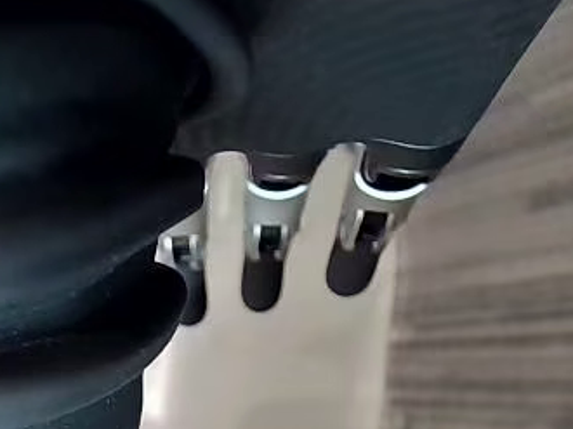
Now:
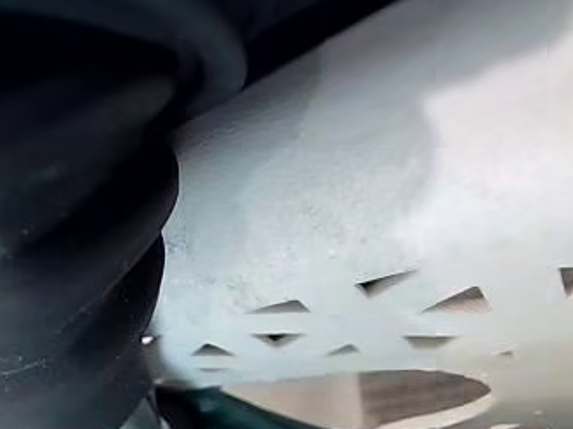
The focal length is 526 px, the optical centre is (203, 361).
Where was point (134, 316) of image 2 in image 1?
on the gripper
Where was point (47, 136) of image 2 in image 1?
on the gripper
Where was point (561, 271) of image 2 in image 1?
out of view
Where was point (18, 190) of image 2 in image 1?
on the gripper
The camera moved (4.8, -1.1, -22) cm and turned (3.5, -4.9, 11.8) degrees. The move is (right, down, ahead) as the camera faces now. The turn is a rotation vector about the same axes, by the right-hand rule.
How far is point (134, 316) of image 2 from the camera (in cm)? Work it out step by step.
Same point in image 1: it moves with the camera, so can't triangulate
Depth by eye ~ 6.3 cm
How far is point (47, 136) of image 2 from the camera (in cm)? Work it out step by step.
Same point in image 1: it moves with the camera, so can't triangulate
Depth by eye ~ 4.4 cm
